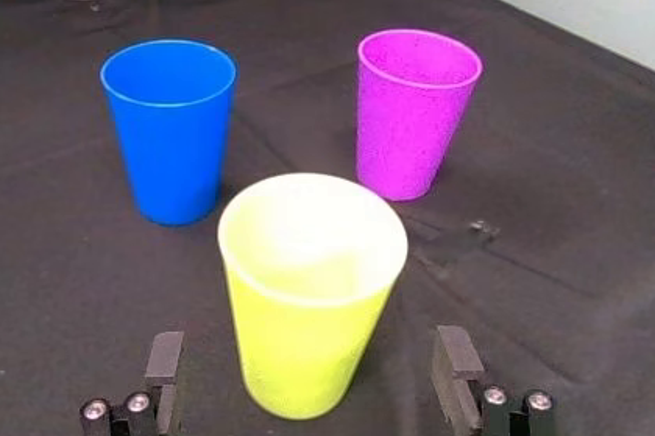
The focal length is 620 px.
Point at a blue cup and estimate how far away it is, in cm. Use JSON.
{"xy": [169, 87], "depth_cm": 32.8}
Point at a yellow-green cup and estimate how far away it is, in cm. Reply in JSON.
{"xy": [312, 243], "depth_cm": 23.7}
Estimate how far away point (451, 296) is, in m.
0.29
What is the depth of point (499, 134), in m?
0.41
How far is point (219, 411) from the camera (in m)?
0.24
